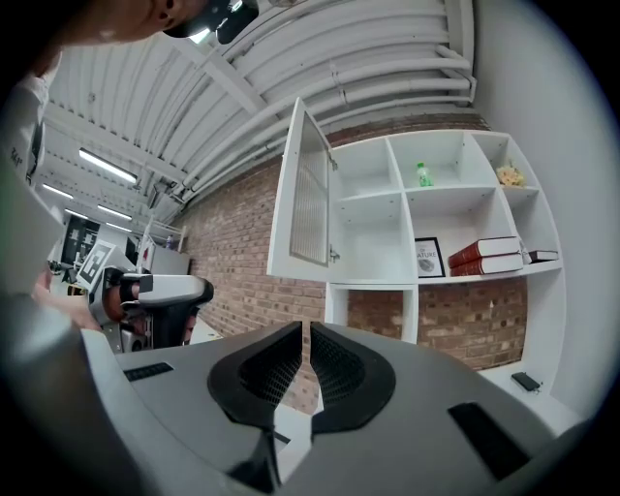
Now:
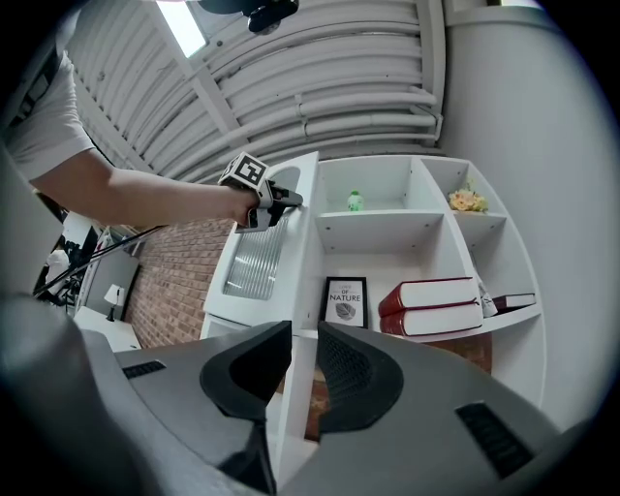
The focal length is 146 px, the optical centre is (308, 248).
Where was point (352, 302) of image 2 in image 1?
[430, 258]
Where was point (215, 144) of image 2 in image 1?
[246, 127]
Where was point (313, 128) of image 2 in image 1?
[353, 96]
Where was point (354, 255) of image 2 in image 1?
[423, 219]
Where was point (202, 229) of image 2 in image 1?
[255, 211]
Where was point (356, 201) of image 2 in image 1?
[425, 174]
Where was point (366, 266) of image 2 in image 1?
[434, 227]
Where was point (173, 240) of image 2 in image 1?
[224, 228]
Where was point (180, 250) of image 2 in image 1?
[237, 235]
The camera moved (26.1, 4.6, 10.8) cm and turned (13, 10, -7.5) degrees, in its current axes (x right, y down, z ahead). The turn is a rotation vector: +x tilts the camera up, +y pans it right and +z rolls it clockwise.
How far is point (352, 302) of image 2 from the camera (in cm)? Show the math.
In image 1: (430, 258)
Lens distortion: too large to triangulate
Depth by eye ≈ 47.2 cm
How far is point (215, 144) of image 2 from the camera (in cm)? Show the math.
In image 1: (246, 127)
Lens distortion: too large to triangulate
Depth by eye ≈ 104.5 cm
